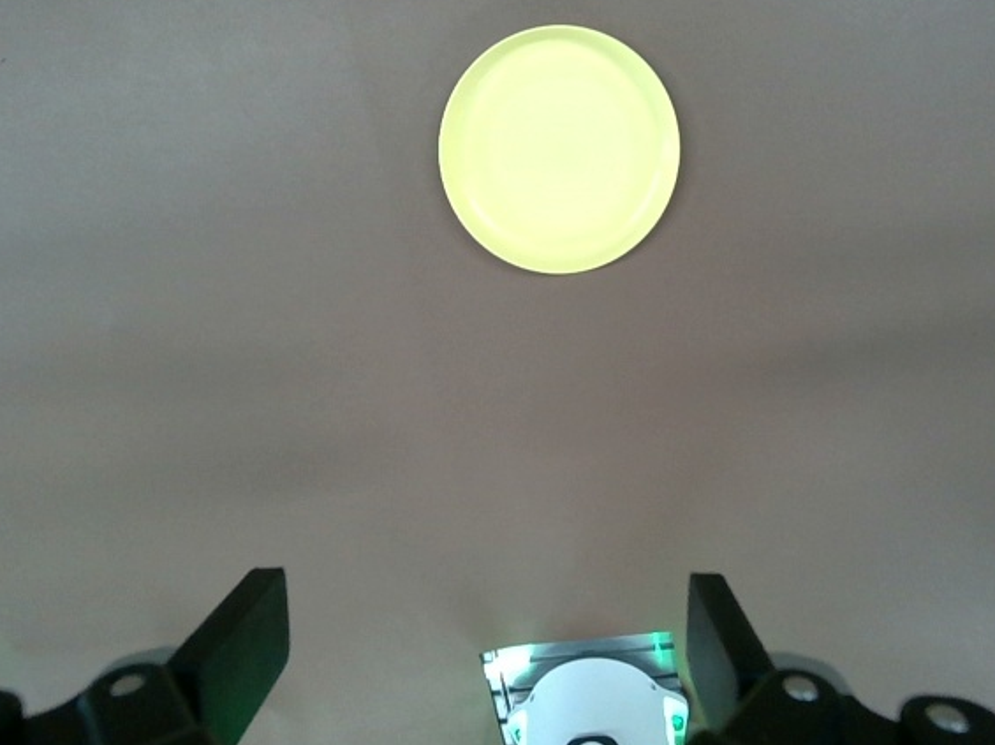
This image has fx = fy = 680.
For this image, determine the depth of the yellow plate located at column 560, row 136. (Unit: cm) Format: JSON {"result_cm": 53.1}
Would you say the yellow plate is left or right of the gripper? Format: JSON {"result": "right"}
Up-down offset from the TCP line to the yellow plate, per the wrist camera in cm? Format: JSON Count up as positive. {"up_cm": 17.7}
